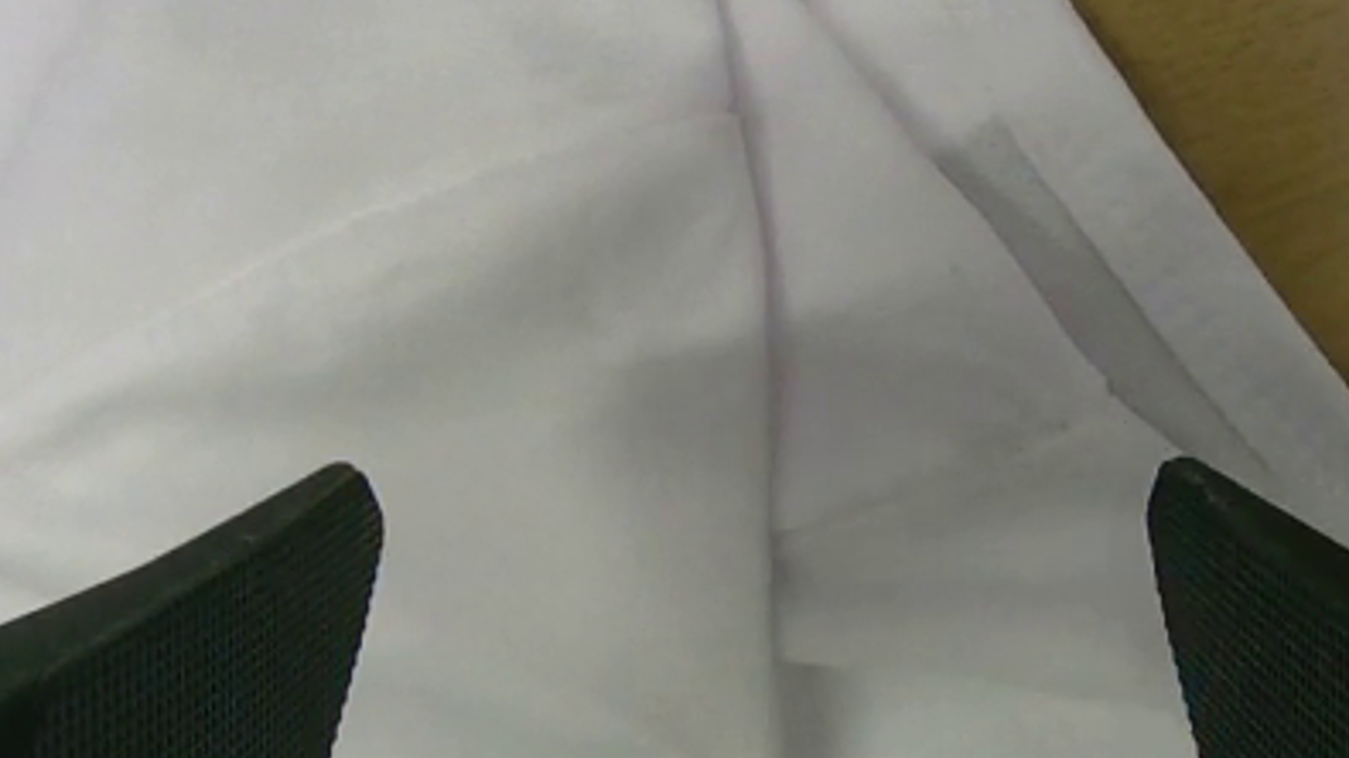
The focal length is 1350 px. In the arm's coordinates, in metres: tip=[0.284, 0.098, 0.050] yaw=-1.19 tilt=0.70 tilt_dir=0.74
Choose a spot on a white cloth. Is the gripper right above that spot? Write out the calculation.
White cloth: at (452, 29)
Spot straight below the gripper: (841, 400)
Gap right in the image ≈ -0.054 m
Gap up in the image ≈ 0.051 m
Image right, in the arm's axes = (cos(yaw), sin(yaw)) = (cos(-1.19), sin(-1.19)) = (0.372, -0.928)
Image up, in the arm's axes = (-sin(yaw), cos(yaw)) = (0.928, 0.372)
Move = gap right × image right + gap up × image up = -0.054 × (0.372, -0.928) + 0.051 × (0.928, 0.372) = (0.027, 0.069) m
New position = tip + move = (0.284, 0.098) + (0.027, 0.069) = (0.311, 0.167) m
Distance to move = √(0.027² + 0.069²) = 0.074 m
Lined up (within 0.02 m)? 0.074 ≥ 0.02, so no
